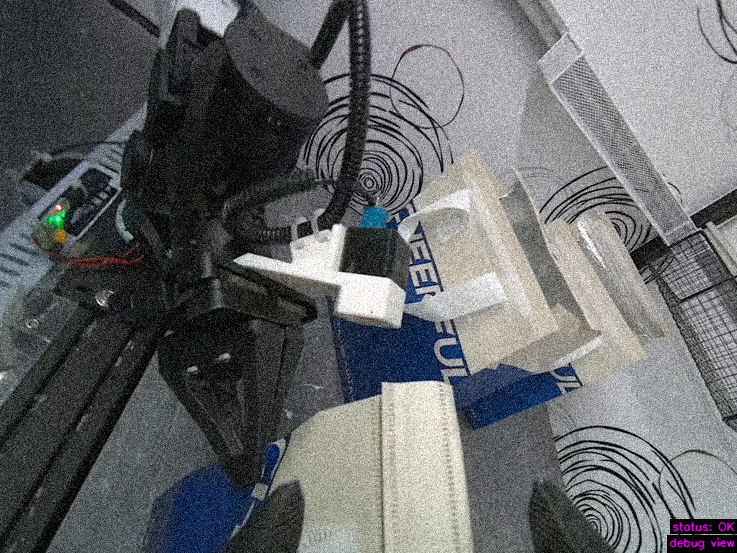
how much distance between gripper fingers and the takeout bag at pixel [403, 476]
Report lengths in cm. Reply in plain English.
It measures 4.8 cm.
